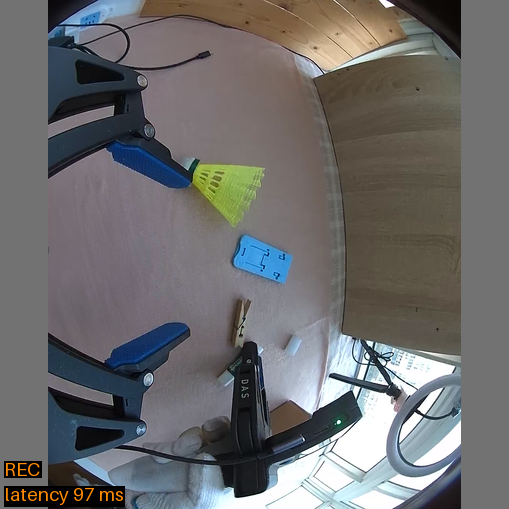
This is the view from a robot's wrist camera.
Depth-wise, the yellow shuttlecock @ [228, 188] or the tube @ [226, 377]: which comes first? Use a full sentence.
Looking at the yellow shuttlecock @ [228, 188] and the tube @ [226, 377], what sits nearer the lens is the yellow shuttlecock.
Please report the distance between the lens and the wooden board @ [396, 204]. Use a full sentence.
The estimated depth of the wooden board @ [396, 204] from the camera is 237mm.
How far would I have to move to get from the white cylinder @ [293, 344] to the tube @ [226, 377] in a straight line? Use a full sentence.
In the real scene, the white cylinder @ [293, 344] and the tube @ [226, 377] are separated by 111mm, point to point.
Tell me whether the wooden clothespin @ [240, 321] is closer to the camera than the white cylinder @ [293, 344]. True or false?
true
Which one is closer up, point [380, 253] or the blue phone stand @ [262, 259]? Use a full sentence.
In this photo, of point [380, 253] and the blue phone stand @ [262, 259], the one closer to the camera is the blue phone stand @ [262, 259].
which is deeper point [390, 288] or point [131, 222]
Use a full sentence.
Of point [390, 288] and point [131, 222], the camera is farther from point [390, 288].
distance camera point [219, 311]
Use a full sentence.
From where the picture was taken, point [219, 311] is about 212mm away.
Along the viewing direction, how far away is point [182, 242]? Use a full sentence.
The range from the camera to point [182, 242] is 186mm.
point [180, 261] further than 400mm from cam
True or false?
false
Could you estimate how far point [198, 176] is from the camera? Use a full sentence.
Along the camera's viewing axis, point [198, 176] is 163mm out.
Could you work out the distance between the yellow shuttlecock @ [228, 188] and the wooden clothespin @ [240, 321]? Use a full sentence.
The Euclidean distance from the yellow shuttlecock @ [228, 188] to the wooden clothespin @ [240, 321] measures 145mm.
